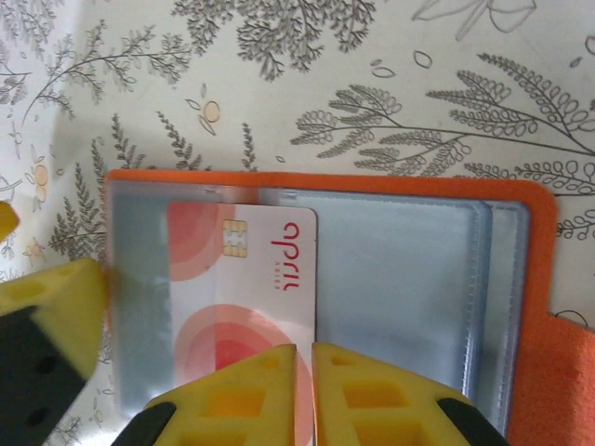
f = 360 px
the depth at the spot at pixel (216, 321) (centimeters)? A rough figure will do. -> Roughly 13 cm from the viewpoint.
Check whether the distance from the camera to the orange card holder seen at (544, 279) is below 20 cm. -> yes
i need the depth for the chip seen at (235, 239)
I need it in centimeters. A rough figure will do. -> Maybe 12 cm.
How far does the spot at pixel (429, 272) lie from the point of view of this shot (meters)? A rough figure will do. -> It's roughly 0.09 m from the lens.
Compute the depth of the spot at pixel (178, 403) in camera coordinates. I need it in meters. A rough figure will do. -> Depth: 0.06 m.
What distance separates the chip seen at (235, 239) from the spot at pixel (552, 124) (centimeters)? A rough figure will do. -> Best guess: 9 cm.
